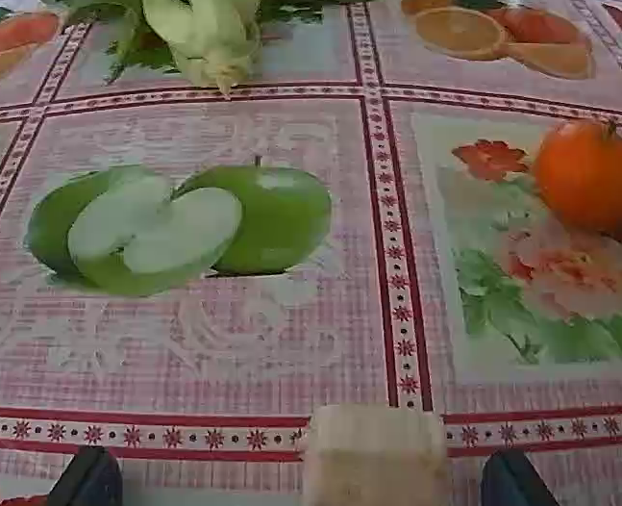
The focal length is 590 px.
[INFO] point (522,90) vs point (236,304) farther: Point (522,90).
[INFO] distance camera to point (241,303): 14.6 cm.
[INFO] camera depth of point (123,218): 16.3 cm.
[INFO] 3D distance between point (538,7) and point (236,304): 22.2 cm.
